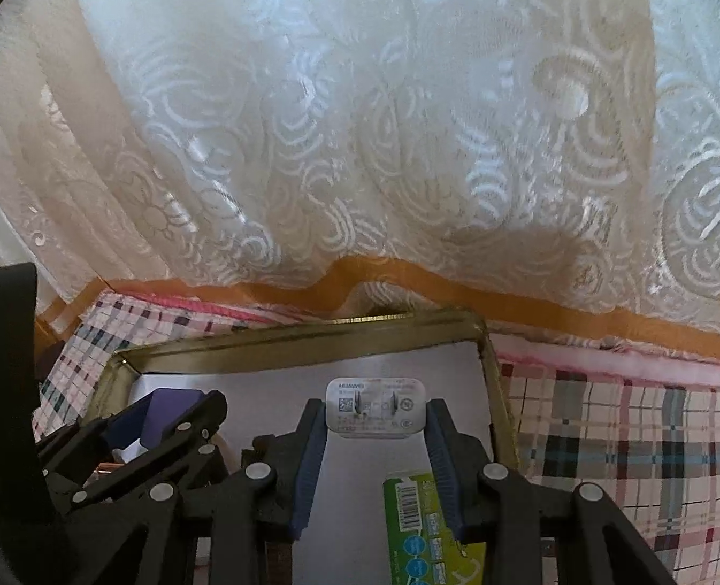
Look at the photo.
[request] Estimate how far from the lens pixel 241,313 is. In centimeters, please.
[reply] 28.2
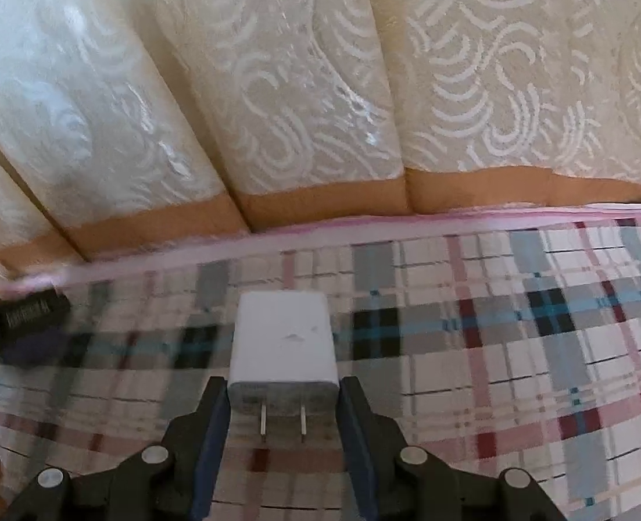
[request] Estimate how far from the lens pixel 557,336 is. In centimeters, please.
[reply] 13.2
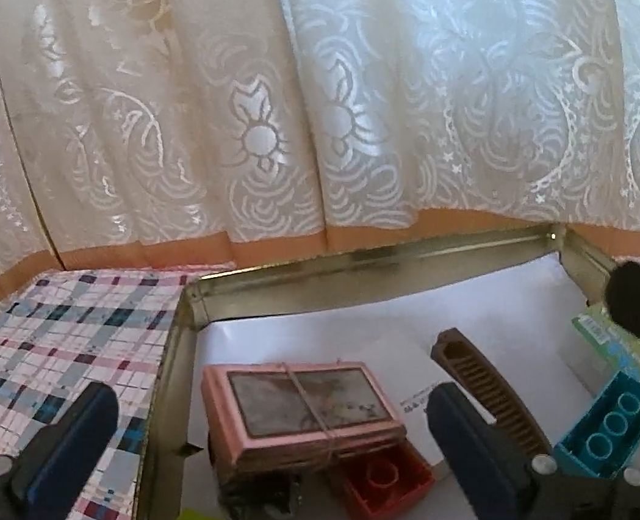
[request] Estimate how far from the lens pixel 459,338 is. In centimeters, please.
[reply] 20.3
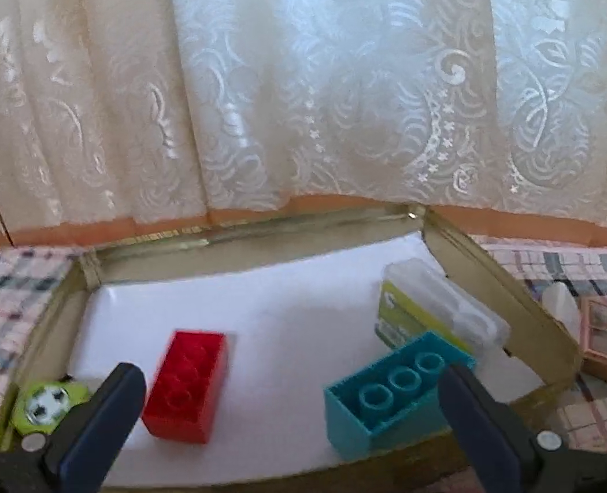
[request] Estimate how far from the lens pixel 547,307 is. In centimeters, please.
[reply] 19.9
